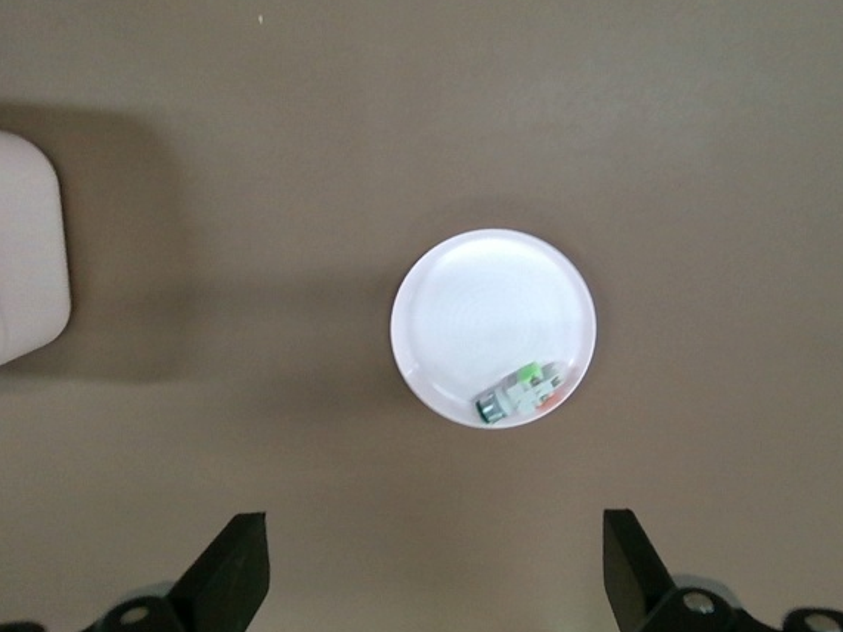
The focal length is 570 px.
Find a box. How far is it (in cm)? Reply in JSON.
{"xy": [27, 253], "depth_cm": 46.9}
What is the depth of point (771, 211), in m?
0.498
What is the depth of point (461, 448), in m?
0.561
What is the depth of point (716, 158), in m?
0.490
